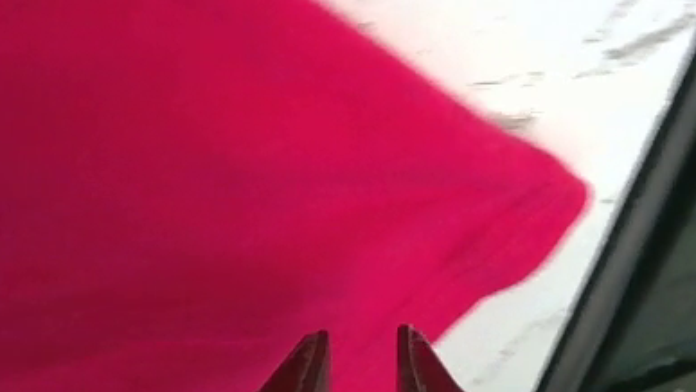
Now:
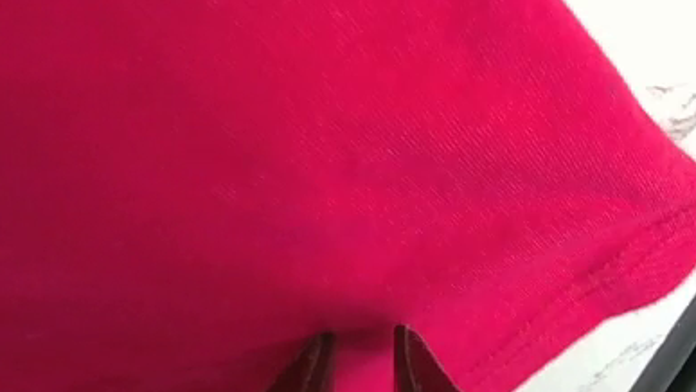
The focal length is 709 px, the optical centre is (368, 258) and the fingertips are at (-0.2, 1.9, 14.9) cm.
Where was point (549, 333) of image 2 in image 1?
[428, 315]
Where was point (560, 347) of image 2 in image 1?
[442, 328]
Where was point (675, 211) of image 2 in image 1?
[526, 193]
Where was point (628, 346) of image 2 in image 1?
[529, 322]
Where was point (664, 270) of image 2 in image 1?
[530, 249]
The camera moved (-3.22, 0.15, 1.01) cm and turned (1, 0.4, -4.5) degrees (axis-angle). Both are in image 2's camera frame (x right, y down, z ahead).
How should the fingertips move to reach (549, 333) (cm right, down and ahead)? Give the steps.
Same point in image 1: (428, 315)
Lens distortion: small
Corrected for the turn = (428, 315) rotated by (-1, -0.4, 4.5) degrees = (418, 332)
Parallax in x = 418 - 549 = -131 px
Pixels from centre = 418 - 368 = 50 px
Depth = (focal length · move right - pixels from centre · move ahead) / parallax = (709 · (-3.22) - 50 · 1.01) / (-131) = (-2282.98 - 50.5) / (-131) = -2333.48 / (-131) = 17.8 cm
Right of the camera = (x - centre x) · depth / focal length = (549 - 368) · 17.8 / 709 = 4.5 cm
Down from the camera = (y - centre y) · depth / focal length = (333 - 258) · 17.8 / 709 = 1.9 cm
Offset = (right, down, depth) - fingertips = (4.5, 1.9, 17.8) - (-0.2, 1.9, 14.9) = (4.7, 0.0, 2.9) cm
Would the fingertips close on that exact spot? no
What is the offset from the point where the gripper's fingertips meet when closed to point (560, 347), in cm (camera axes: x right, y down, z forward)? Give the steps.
Same point in image 1: (442, 328)
Lens distortion: small
Corrected for the turn = (442, 328) rotated by (-1, -0.4, 4.5) degrees = (431, 346)
Parallax in x = 431 - 560 = -129 px
Pixels from centre = 431 - 368 = 63 px
Depth = (focal length · move right - pixels from centre · move ahead) / parallax = (709 · (-3.22) - 63 · 1.01) / (-129) = (-2282.98 - 63.63) / (-129) = -2346.61 / (-129) = 18.2 cm
Right of the camera = (x - centre x) · depth / focal length = (560 - 368) · 18.2 / 709 = 4.9 cm
Down from the camera = (y - centre y) · depth / focal length = (347 - 258) · 18.2 / 709 = 2.3 cm
Offset = (right, down, depth) - fingertips = (4.9, 2.3, 18.2) - (-0.2, 1.9, 14.9) = (5.1, 0.4, 3.3) cm
Would the fingertips close on that exact spot? no
